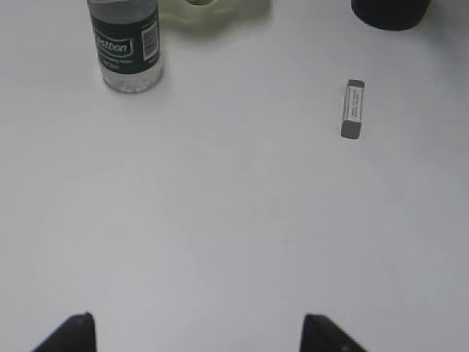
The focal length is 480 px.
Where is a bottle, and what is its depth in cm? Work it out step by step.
Location: (125, 27)
Endpoints: (97, 47), (158, 43)
Span in the image = sqrt((158 - 97)**2 + (47 - 43)**2) = 61 px
Physical span ~ 5.3 cm
Depth = focal length * physical span / span in the image = 480 * 5.3 / 61 = 41.7 cm
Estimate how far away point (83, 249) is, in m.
0.373
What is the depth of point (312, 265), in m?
0.368
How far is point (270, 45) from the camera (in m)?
0.499
